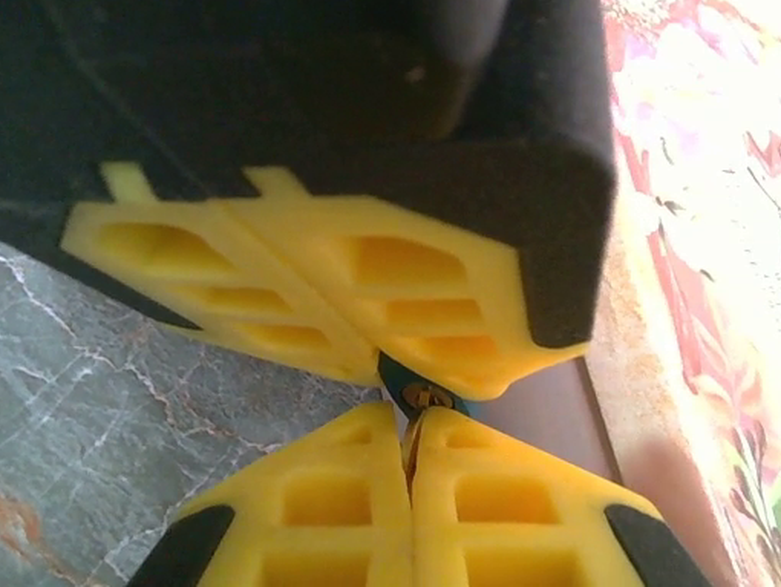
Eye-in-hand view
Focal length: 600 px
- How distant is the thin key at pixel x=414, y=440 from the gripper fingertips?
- roughly 0.014 metres
